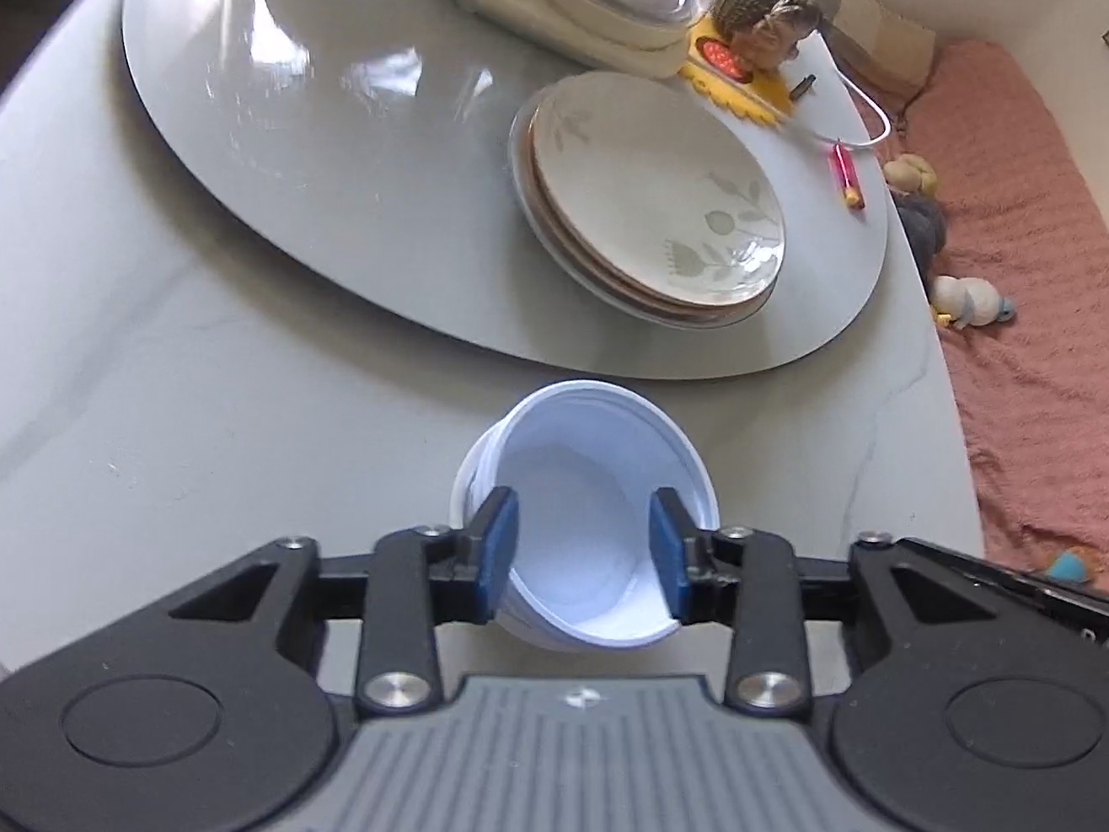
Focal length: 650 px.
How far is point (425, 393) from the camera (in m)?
0.331
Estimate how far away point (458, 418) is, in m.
0.333
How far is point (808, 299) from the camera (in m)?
0.488
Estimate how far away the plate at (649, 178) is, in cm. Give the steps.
Actual span ≈ 18.3 cm
Edges: (539, 107), (777, 269)
Span in the image = sqrt((777 - 539)^2 + (269 - 107)^2) = 288 px
Depth = focal length * actual span / span in the image = 650 * 18.3 / 288 = 41.3 cm
